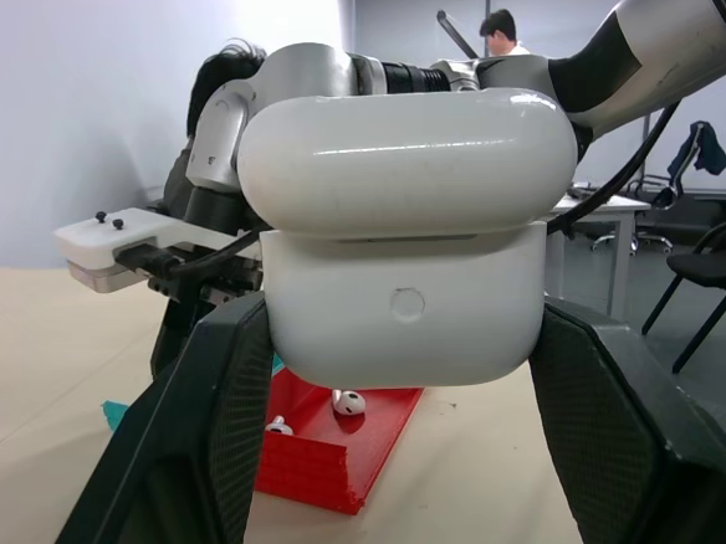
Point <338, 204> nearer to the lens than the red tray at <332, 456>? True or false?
True

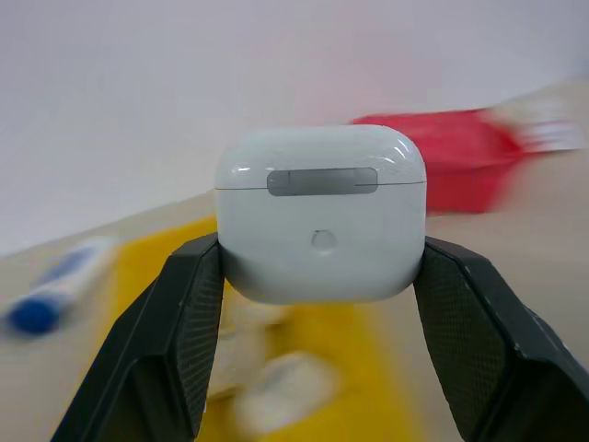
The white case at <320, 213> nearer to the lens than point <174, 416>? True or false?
False

